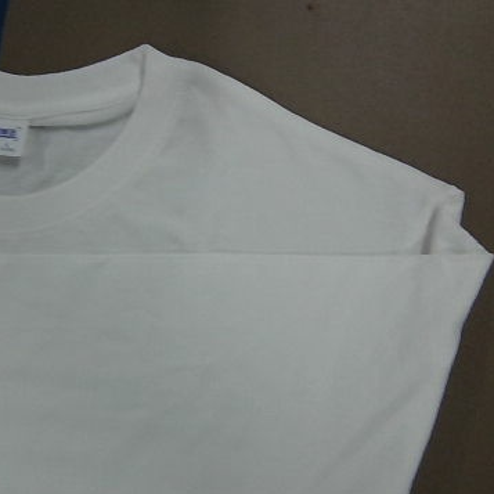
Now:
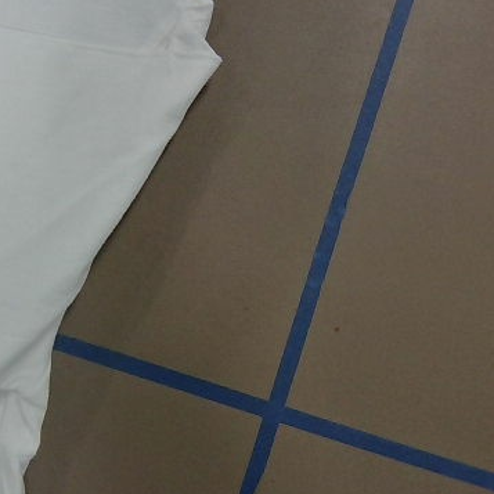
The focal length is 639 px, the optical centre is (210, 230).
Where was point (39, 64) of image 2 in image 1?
[301, 285]
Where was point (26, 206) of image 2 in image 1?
[317, 432]
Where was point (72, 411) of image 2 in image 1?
out of view
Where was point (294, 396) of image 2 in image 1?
out of view
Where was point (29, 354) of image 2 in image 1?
out of view
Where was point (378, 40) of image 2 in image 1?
out of view
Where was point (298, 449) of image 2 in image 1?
out of view
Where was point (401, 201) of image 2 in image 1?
out of view
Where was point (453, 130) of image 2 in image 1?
out of view
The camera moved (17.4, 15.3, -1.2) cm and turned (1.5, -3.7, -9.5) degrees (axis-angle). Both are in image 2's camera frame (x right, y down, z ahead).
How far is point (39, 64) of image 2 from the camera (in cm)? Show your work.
Match in image 1: (301, 285)
Lens distortion: small
Without the rotation = (301, 285) rotated by (-1.5, 3.7, 9.5) degrees = (332, 320)
Disparity in x = 332 − 39 = 293 px
Pixels from centre = 332 − 210 = 122 px
Depth = (focal length × move right − pixels from centre × move ahead) ÷ disparity = (639 × 17.4 − 122 × (-1.2)) ÷ 293 = (11118.6 − (-146.4)) ÷ 293 = 11265 ÷ 293 = 38.4 cm
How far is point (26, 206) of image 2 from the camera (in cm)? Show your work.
Match in image 1: (317, 432)
Lens distortion: small
Without the rotation = (317, 432) rotated by (-1.5, 3.7, 9.5) degrees = (324, 472)
Disparity in x = 324 − 26 = 298 px
Pixels from centre = 324 − 210 = 114 px
Depth = (focal length × move right − pixels from centre × move ahead) ÷ disparity = (639 × 17.4 − 114 × (-1.2)) ÷ 298 = (11118.6 − (-136.8)) ÷ 298 = 11255.4 ÷ 298 = 37.8 cm
